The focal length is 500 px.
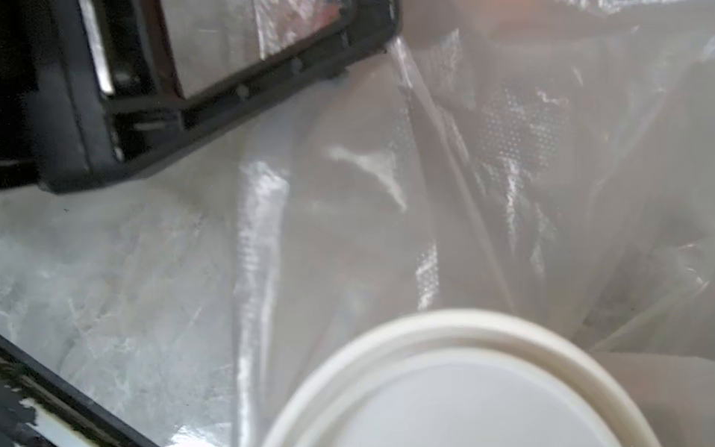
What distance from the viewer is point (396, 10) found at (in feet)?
0.447

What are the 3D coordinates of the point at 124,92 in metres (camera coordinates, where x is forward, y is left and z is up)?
(0.115, 0.046, 0.025)

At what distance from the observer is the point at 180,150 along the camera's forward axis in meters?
0.121

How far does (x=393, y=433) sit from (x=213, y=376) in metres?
0.233

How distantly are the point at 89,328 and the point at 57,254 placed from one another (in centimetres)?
4.9

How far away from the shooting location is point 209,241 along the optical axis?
317 millimetres

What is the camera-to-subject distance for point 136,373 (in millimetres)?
304

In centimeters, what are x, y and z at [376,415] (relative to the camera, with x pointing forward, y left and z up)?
(8.2, -0.4, -2.9)

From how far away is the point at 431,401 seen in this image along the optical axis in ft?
0.266

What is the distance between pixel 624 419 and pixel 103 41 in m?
0.119

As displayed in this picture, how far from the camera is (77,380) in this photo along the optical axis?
0.310m

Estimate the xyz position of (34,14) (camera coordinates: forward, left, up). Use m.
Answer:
(0.108, 0.058, 0.036)

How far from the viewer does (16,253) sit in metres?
0.342

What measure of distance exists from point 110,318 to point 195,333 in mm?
52

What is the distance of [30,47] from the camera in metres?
0.109

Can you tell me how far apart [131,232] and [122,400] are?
90mm

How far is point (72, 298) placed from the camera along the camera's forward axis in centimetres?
32.5

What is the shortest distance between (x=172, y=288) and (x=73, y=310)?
0.058 metres
